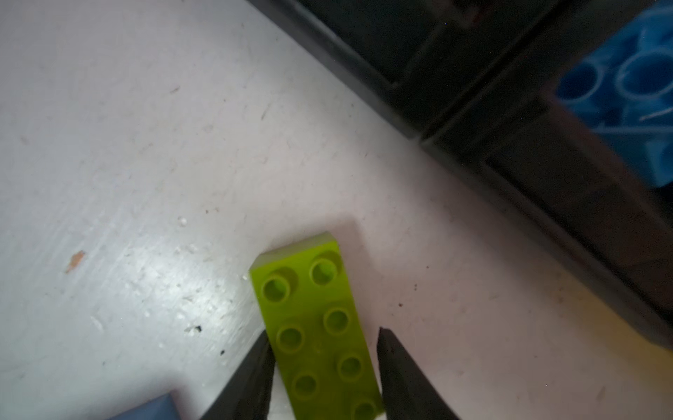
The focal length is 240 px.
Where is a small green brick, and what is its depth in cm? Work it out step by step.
Location: (298, 274)
Endpoints: (272, 348), (359, 323)
Size in pixels = √((359 − 272)² + (348 − 323)²) = 91 px
Real size ≈ 3.1 cm
Depth = focal length × real size ÷ size in pixels = 240 × 3.1 ÷ 91 = 8.2 cm
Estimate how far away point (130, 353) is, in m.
0.094
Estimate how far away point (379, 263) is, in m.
0.103
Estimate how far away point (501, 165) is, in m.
0.068
